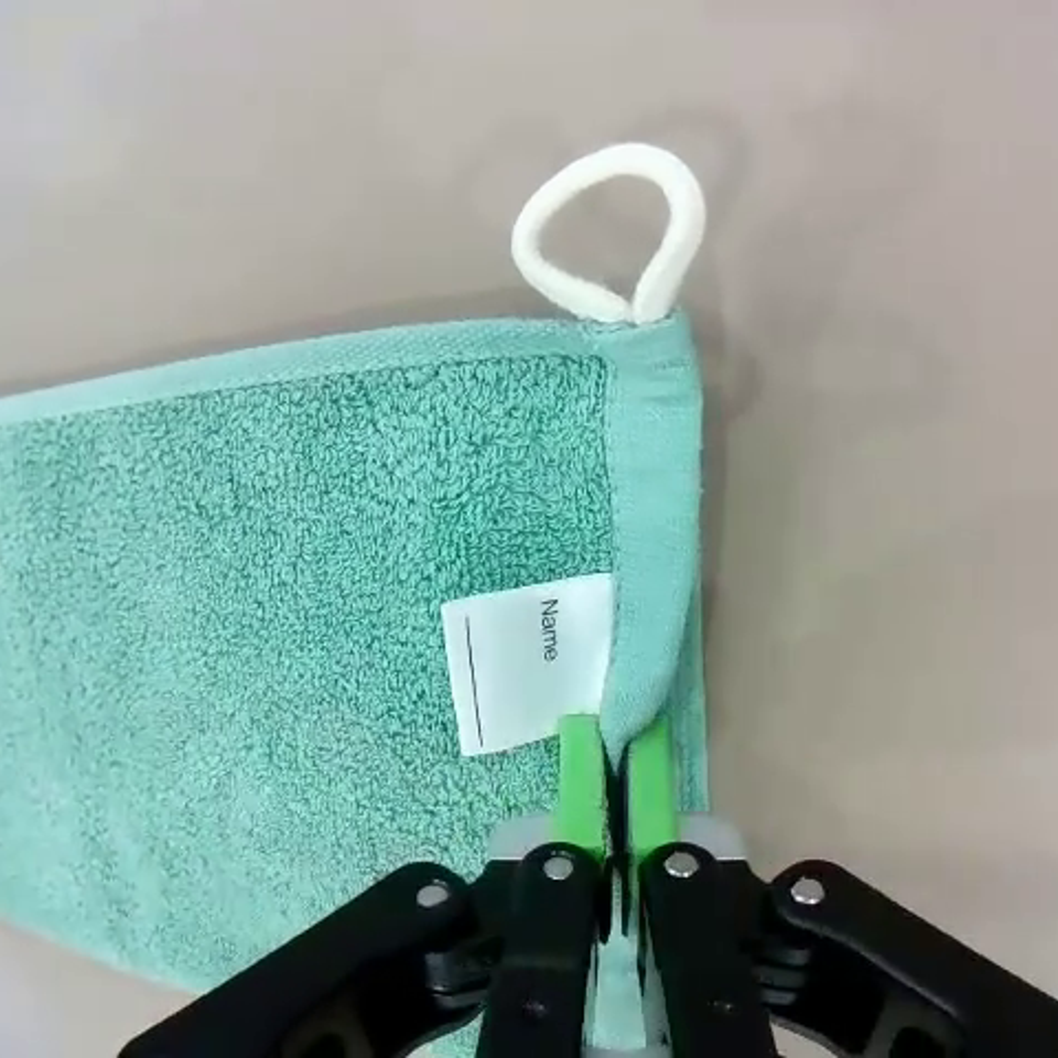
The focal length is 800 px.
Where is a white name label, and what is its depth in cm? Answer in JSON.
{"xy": [527, 662], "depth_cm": 14.0}
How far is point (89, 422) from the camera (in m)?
0.163
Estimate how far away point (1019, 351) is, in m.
0.131
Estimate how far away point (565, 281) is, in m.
0.135
